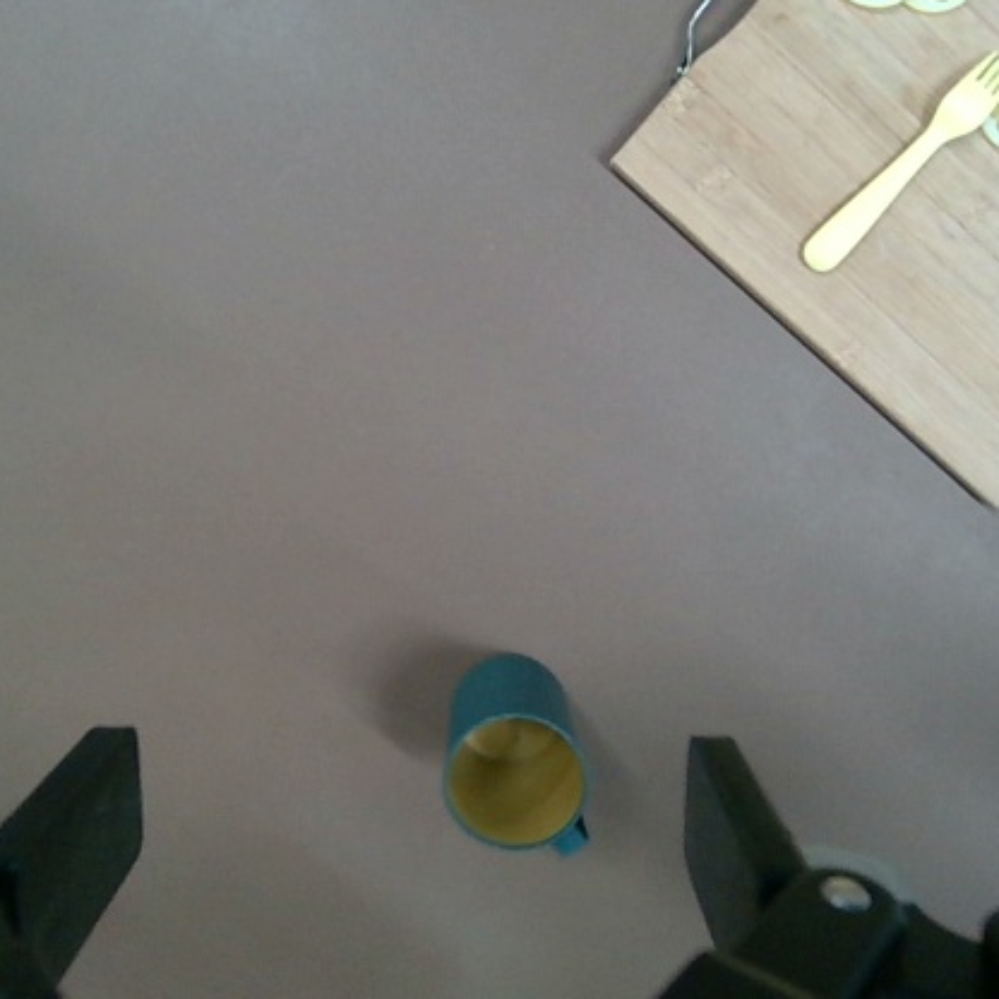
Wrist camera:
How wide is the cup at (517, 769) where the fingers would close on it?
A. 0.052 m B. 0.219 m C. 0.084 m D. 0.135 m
C. 0.084 m
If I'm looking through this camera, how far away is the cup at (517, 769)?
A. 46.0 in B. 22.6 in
B. 22.6 in
